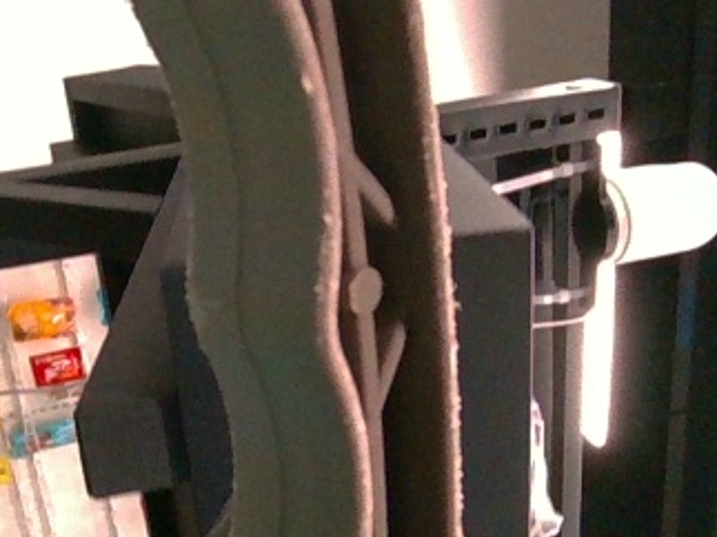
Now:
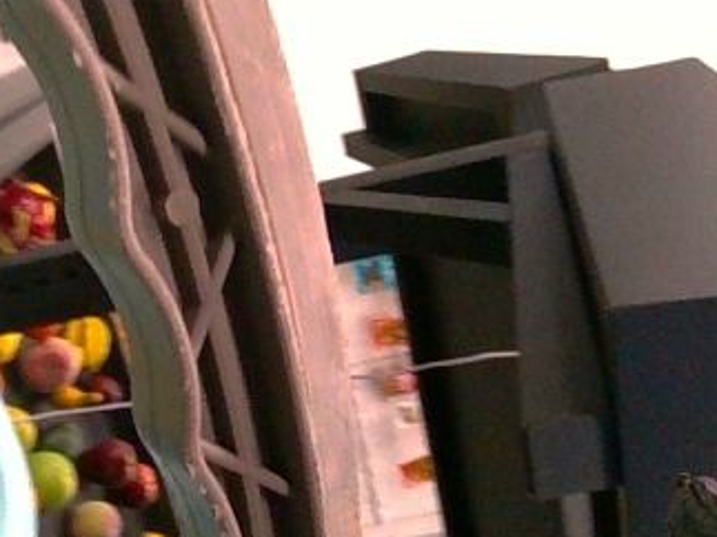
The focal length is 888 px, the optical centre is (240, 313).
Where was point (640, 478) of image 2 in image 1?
[198, 465]
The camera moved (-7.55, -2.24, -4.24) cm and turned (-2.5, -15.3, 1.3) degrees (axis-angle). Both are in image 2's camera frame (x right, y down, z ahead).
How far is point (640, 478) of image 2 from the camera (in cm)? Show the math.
Same point in image 1: (198, 465)
Lens distortion: small
Without the rotation = (198, 465) rotated by (2.5, 15.3, -1.3) degrees = (441, 427)
Shift in x = 441 - 640 = -199 px
Pixels from centre = 441 - 240 = 201 px
Depth = (focal length × move right - pixels from centre × move ahead) / shift = (888 × (-7.55) - 201 × (-4.24)) / (-199) = (-6704.4 - (-852.24)) / (-199) = -5852.16 / (-199) = 29.4 cm
